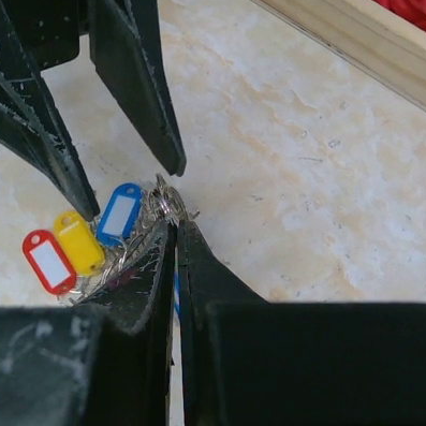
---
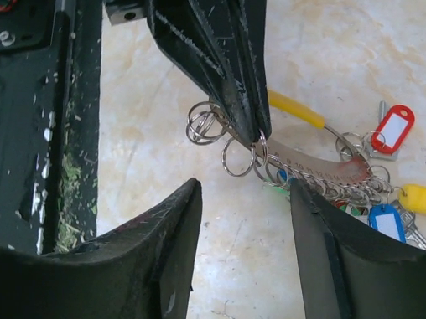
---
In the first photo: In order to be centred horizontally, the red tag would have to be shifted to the right.
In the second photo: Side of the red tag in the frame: right.
